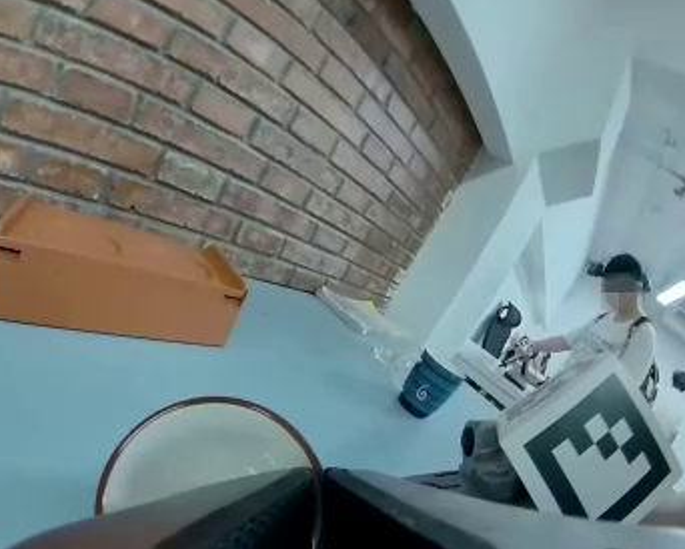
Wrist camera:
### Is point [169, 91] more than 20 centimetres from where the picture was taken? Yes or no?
yes

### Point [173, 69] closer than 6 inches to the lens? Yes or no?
no

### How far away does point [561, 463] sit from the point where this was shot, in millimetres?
It's about 87 millimetres away.

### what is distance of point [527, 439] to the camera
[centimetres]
Roughly 9.5 centimetres.

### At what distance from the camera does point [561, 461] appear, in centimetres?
It's roughly 8.7 centimetres from the lens.

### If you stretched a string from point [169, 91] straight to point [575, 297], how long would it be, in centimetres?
Estimated: 515.7 centimetres.

